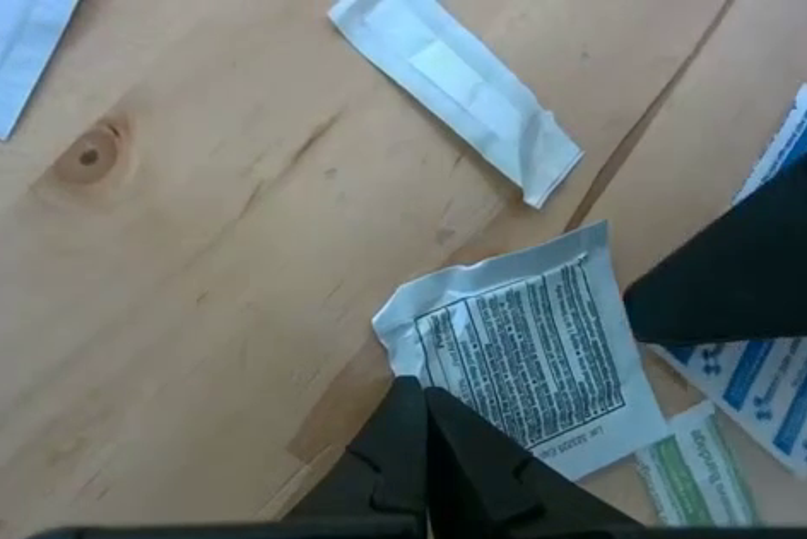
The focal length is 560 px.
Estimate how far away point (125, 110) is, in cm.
8.3
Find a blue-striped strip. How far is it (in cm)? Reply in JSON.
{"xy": [758, 348], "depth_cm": 10.8}
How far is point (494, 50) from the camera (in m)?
0.097
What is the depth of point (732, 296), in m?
0.103
